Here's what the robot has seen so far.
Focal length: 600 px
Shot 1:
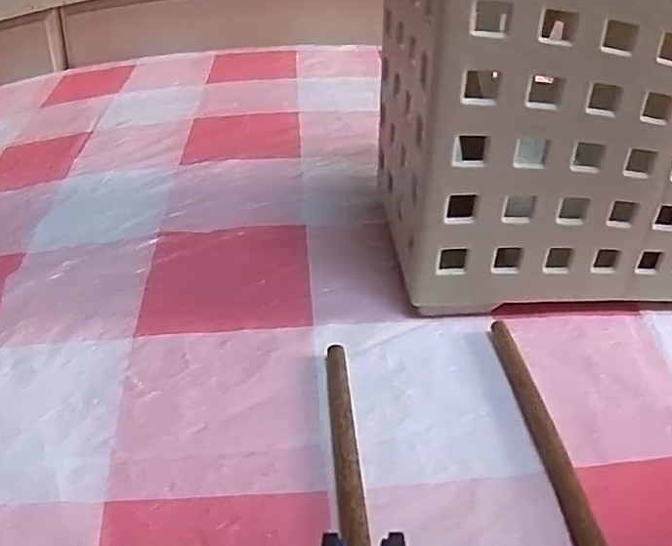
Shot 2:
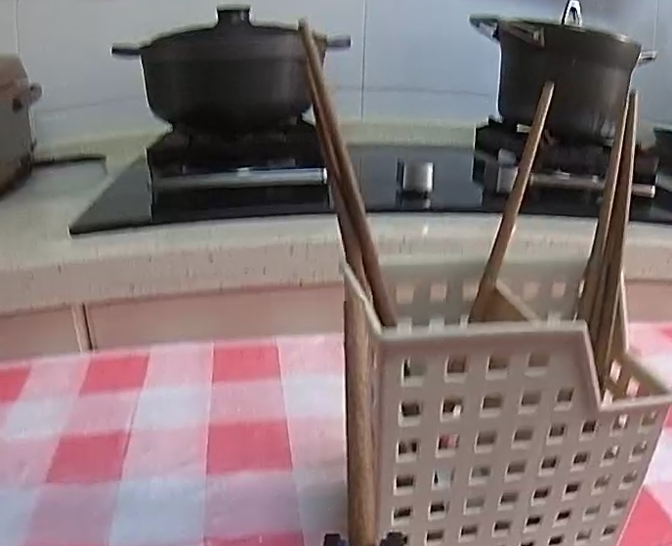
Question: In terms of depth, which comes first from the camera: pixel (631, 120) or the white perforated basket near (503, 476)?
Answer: The white perforated basket near (503, 476).

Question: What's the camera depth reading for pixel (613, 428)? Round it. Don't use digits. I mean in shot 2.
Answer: Twenty-five centimetres.

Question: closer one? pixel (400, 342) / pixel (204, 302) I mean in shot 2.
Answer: Pixel (400, 342).

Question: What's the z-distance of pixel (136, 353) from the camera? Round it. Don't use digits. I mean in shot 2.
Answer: Fifty-two centimetres.

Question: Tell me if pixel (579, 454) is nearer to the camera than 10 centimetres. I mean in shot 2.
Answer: No.

